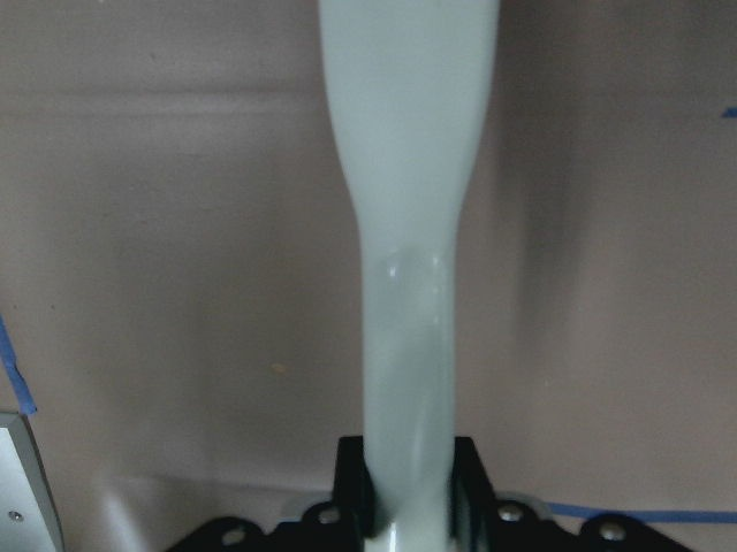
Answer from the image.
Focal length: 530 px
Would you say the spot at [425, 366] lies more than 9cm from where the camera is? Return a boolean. True
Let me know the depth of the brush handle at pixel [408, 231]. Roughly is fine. 13cm
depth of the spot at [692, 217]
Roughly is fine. 23cm
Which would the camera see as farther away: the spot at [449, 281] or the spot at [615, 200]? The spot at [615, 200]
